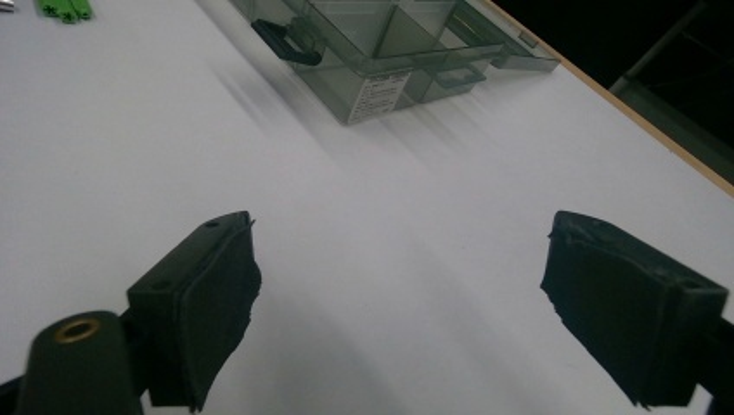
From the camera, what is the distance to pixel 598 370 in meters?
0.161

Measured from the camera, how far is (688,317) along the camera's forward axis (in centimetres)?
6.1

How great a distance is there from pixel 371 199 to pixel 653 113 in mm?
1653

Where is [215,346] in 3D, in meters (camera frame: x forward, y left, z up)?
(0.070, 0.028, -0.026)

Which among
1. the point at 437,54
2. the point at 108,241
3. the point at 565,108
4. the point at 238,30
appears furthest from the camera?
the point at 565,108

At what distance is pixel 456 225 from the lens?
0.186 metres

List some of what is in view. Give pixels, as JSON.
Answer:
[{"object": "box", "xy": [381, 52]}]

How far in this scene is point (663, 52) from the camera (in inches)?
50.70

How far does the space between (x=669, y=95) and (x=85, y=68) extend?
1.733 metres

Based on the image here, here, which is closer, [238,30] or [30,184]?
[30,184]

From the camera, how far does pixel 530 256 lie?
19.1cm

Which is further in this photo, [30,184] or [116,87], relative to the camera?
[116,87]

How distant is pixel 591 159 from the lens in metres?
0.279

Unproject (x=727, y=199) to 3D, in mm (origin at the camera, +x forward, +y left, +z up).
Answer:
(319, -309, 7)

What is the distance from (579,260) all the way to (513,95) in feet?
0.825

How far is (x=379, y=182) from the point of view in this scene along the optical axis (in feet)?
0.609

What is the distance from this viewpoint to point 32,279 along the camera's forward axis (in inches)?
4.30
